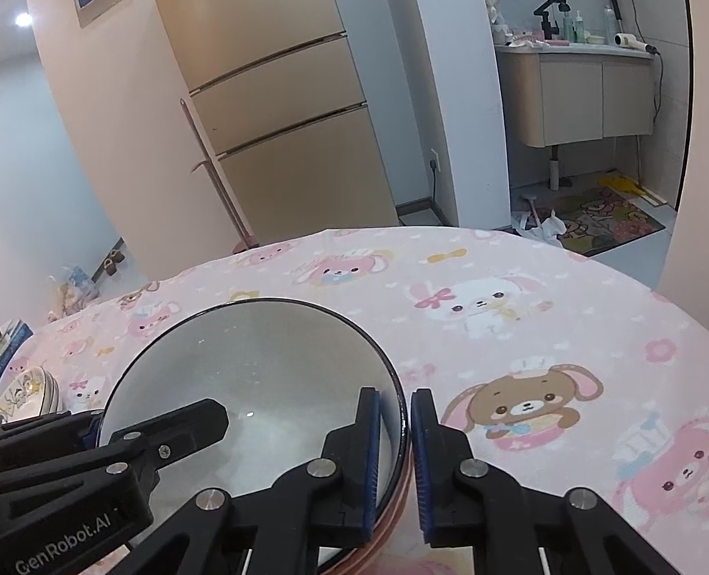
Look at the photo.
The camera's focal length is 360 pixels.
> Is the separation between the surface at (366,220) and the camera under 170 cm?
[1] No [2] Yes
[2] Yes
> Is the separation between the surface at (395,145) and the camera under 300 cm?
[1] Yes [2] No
[1] Yes
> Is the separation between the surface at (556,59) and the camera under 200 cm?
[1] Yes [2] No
[1] Yes
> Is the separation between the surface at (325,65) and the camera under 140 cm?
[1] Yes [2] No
[1] Yes
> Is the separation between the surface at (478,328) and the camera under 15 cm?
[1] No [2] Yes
[1] No
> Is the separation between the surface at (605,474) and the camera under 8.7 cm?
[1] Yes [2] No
[2] No
